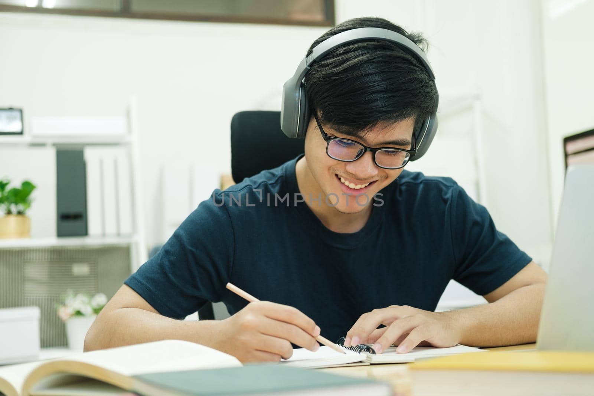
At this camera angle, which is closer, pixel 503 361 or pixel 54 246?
pixel 503 361

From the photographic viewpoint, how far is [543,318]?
593 mm

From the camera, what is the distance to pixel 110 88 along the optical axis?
2.56 m

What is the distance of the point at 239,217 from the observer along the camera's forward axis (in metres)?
1.08

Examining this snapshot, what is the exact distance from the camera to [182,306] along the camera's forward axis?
0.99 m

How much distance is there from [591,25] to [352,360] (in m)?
1.94

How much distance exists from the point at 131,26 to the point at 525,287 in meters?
2.23

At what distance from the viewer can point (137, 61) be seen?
260 cm

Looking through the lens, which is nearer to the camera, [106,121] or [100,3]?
[106,121]

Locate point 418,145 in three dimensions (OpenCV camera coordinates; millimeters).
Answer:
(242, -104, 1071)

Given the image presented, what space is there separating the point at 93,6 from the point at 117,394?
257 centimetres

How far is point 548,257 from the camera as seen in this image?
2.34 metres

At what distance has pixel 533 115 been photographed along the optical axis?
96.6 inches

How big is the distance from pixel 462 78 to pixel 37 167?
6.87 ft

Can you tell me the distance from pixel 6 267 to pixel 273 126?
145cm

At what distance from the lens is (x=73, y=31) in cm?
254

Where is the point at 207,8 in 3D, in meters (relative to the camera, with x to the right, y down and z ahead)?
(-0.46, -0.98, 2.76)

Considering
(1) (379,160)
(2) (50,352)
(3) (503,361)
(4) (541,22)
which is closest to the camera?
(3) (503,361)

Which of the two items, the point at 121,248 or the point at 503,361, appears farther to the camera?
the point at 121,248

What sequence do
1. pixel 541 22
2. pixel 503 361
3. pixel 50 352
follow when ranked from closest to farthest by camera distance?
pixel 503 361 → pixel 50 352 → pixel 541 22

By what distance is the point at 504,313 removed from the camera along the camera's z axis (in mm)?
955

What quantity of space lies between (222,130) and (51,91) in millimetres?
803

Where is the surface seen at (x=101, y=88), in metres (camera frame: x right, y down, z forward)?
(-0.93, -0.52, 2.55)
